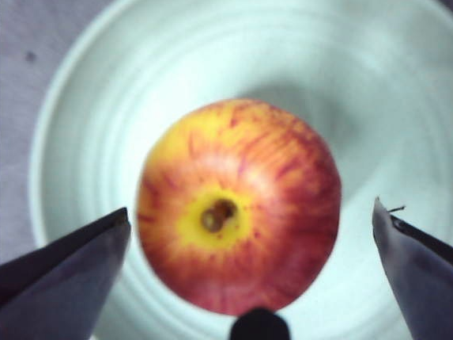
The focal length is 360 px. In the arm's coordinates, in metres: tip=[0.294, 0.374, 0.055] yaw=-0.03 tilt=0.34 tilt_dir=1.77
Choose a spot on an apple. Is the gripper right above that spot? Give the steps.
Apple: pixel (240, 196)
Going straight down, the gripper lands at: (254, 217)
Error right in the image: about -0.001 m
Error up in the image: about 0.013 m
Image right, in the arm's axes = (cos(yaw), sin(yaw)) = (cos(-0.03), sin(-0.03)) = (1.000, -0.030)
Image up, in the arm's axes = (-sin(yaw), cos(yaw)) = (0.030, 1.000)
Move = error right * image right + error up * image up = -0.001 * (1.000, -0.030) + 0.013 * (0.030, 1.000) = (-0.001, 0.013) m
Goal = tip + move = (0.294, 0.374) + (-0.001, 0.013) = (0.293, 0.387) m
Length of the move = sqrt((-0.001)^2 + 0.013^2) = 0.013 m
Lined up (within 0.02 m)? 0.013 < 0.02, so yes
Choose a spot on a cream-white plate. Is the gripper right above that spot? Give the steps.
Cream-white plate: pixel (338, 42)
Going straight down, the gripper lands at: (254, 217)
Error right in the image: about 0.035 m
Error up in the image: about 0.073 m
Image right, in the arm's axes = (cos(yaw), sin(yaw)) = (cos(-0.03), sin(-0.03)) = (1.000, -0.030)
Image up, in the arm's axes = (-sin(yaw), cos(yaw)) = (0.030, 1.000)
Move = error right * image right + error up * image up = 0.035 * (1.000, -0.030) + 0.073 * (0.030, 1.000) = (0.037, 0.072) m
Goal = tip + move = (0.294, 0.374) + (0.037, 0.072) = (0.331, 0.446) m
Length of the move = sqrt(0.037^2 + 0.072^2) = 0.081 m
Lined up (within 0.02 m)? 0.081 >= 0.02, so no
